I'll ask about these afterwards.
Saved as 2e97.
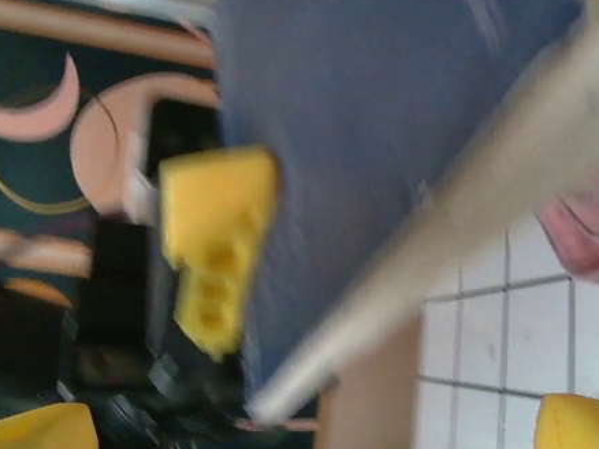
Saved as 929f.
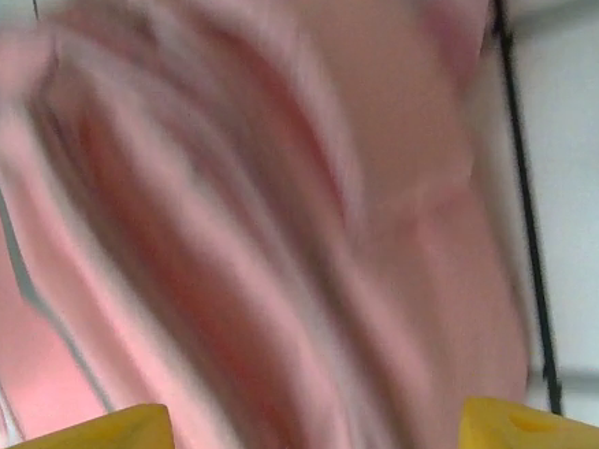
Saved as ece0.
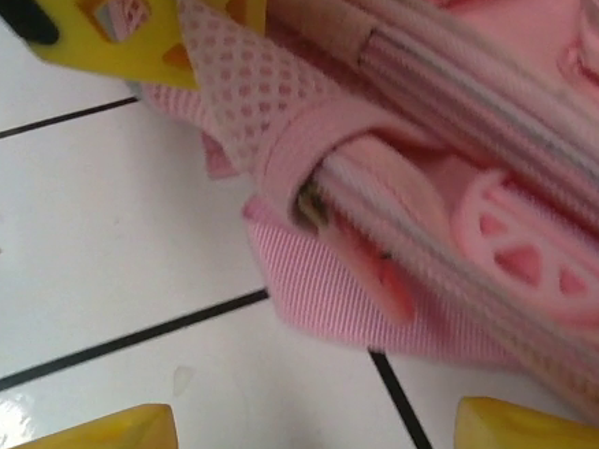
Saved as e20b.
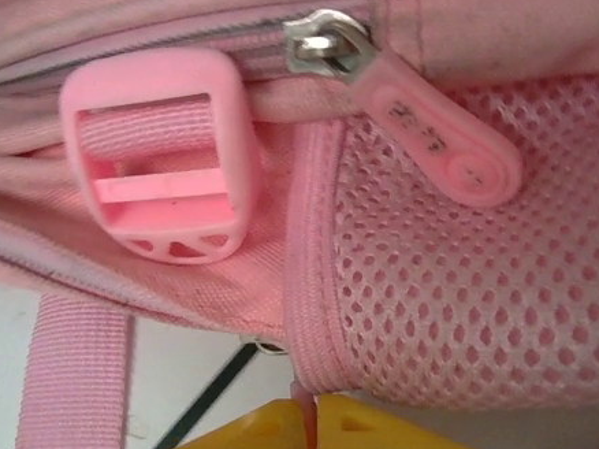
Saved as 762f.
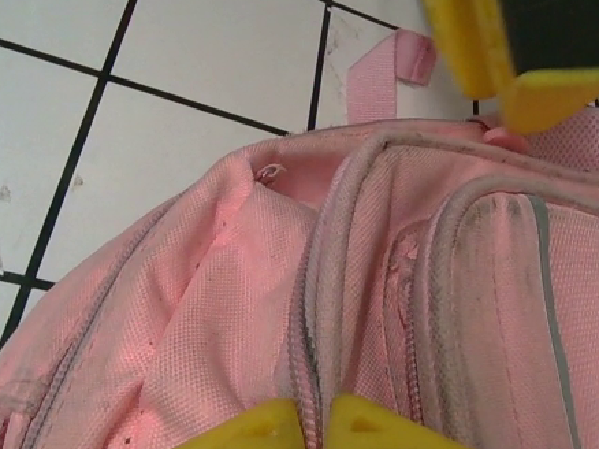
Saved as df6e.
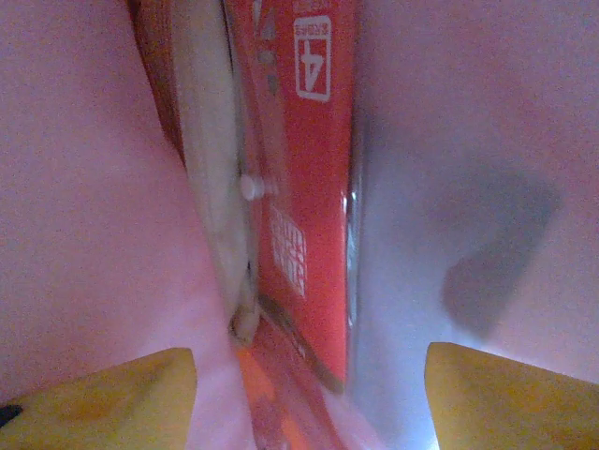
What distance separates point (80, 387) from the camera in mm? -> 72 millimeters
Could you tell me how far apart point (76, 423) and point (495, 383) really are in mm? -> 75 millimeters
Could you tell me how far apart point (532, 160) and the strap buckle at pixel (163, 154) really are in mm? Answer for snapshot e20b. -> 62 millimeters
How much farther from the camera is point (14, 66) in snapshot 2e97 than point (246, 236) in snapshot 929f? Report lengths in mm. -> 654 millimeters
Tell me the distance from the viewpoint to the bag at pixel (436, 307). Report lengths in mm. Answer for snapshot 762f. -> 160 millimeters
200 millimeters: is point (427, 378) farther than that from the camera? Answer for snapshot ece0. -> no
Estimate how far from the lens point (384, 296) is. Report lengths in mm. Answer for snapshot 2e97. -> 98 millimeters
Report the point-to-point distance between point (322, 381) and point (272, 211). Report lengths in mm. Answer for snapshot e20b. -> 32 millimeters
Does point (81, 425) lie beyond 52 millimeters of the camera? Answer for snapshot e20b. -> yes
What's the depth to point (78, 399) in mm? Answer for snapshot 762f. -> 140 millimeters
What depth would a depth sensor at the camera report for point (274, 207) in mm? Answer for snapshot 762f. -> 168 millimeters
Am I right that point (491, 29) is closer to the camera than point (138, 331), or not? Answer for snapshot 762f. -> no
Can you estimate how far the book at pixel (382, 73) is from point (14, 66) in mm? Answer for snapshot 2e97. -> 845 millimeters
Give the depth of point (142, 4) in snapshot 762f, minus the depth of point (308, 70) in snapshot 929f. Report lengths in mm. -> 136 millimeters
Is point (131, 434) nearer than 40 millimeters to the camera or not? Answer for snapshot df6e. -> no
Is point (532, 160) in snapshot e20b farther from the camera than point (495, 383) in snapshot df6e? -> yes
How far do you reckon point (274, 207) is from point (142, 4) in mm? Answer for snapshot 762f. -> 163 millimeters
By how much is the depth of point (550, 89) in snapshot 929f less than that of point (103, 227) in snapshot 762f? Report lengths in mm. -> 73 millimeters
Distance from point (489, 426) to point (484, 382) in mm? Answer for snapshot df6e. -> 8 millimeters
